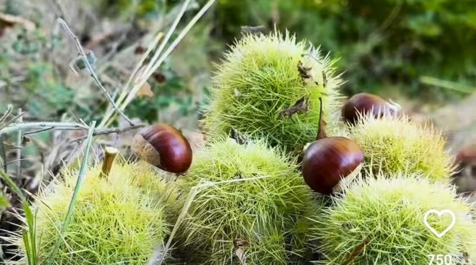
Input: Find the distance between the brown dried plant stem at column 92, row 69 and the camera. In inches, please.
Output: About 16.8 inches from the camera.
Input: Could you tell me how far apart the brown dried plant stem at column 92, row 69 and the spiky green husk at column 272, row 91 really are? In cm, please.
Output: 9.7 centimeters
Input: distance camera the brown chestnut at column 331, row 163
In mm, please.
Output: Depth: 363 millimeters.
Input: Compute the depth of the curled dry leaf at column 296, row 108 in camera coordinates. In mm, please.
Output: It's about 400 millimeters away.
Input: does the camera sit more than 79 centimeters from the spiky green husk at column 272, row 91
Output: No
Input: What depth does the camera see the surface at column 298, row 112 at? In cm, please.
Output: It's 40.4 centimeters away.
